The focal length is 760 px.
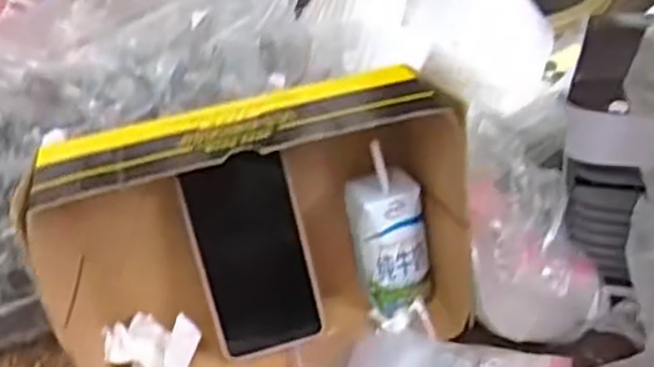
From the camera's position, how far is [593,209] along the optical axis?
56.4 centimetres

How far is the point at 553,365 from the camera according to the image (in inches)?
20.33

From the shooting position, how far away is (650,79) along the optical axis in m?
0.419

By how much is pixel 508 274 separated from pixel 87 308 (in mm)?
301

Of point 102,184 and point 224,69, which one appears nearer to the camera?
point 102,184

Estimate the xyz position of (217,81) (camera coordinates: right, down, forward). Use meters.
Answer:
(-0.096, -0.089, 0.670)

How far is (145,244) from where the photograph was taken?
1.881ft

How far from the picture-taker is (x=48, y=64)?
600mm

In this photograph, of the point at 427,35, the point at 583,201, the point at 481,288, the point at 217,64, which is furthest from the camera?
the point at 427,35

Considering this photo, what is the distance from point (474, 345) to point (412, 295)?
0.206 ft

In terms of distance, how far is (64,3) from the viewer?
587 millimetres

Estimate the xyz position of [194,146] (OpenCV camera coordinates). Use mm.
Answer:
(-83, -23, 477)

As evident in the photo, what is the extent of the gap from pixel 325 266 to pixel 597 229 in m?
0.219

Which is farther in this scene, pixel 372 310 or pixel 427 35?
pixel 427 35

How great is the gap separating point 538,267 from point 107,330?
0.309 m

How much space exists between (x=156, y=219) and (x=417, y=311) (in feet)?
0.686

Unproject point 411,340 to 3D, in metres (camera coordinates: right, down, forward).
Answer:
(0.062, 0.115, 0.555)

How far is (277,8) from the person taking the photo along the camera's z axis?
0.678 meters

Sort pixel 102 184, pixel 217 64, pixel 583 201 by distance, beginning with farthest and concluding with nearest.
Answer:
pixel 217 64, pixel 583 201, pixel 102 184

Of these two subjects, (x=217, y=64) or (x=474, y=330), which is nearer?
(x=474, y=330)

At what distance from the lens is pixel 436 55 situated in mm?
800

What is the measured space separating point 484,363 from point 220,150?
0.235 m

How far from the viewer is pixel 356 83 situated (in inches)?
20.97
